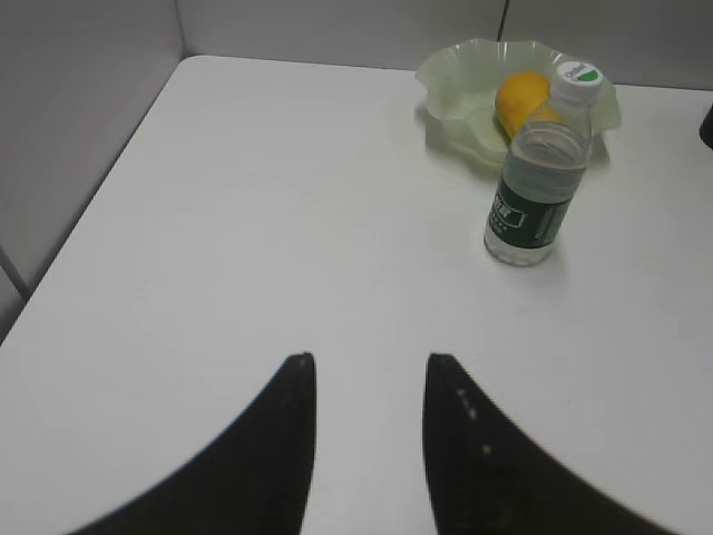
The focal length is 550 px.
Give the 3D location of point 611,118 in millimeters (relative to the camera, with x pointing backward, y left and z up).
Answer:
(-555, -256, 130)

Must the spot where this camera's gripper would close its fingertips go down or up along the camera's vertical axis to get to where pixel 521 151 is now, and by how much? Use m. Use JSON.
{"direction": "up", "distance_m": 0.105}

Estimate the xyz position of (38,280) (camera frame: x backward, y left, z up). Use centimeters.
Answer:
(-45.0, 25.9, -2.6)

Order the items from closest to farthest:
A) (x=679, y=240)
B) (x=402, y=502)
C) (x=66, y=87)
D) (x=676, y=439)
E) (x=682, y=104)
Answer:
(x=402, y=502)
(x=676, y=439)
(x=66, y=87)
(x=679, y=240)
(x=682, y=104)

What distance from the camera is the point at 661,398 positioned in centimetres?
39.1

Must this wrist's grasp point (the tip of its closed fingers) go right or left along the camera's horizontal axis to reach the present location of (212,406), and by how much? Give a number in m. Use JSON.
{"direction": "left", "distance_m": 0.101}

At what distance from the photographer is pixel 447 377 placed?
10.4 cm

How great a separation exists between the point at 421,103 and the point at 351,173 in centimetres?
15.8

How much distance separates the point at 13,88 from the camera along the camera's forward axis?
0.401 meters

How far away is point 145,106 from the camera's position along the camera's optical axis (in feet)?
2.011

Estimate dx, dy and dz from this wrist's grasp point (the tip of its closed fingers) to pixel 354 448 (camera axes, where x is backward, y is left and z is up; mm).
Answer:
(-238, 4, -95)

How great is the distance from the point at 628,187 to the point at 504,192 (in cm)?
20.3

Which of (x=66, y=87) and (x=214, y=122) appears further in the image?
(x=214, y=122)

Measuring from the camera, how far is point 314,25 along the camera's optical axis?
2.224 ft

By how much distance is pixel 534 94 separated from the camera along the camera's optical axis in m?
0.571

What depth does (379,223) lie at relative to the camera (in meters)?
0.505

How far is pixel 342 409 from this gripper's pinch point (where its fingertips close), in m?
0.268

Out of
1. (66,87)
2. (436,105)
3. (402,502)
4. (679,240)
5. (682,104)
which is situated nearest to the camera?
(402,502)

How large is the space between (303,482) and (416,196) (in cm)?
44.5

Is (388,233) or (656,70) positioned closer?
(388,233)

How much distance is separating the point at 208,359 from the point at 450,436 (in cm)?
33.6

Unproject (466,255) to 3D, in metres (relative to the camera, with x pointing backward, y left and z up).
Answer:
(-0.480, -0.096, -0.007)

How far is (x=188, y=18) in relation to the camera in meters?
0.685

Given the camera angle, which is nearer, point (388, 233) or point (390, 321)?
point (390, 321)

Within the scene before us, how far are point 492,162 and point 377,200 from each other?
0.419 ft

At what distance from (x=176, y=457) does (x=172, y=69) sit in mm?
491

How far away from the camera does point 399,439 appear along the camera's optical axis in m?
0.363
